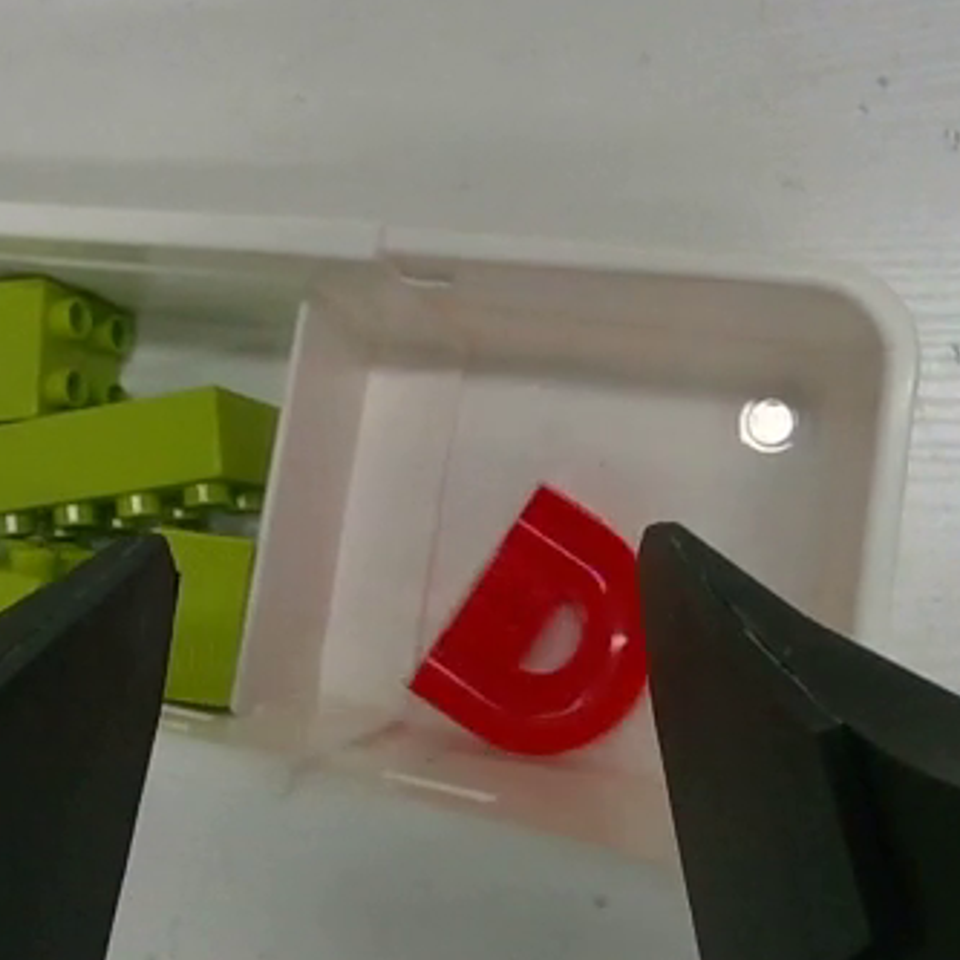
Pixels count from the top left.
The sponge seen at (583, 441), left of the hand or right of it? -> not in view
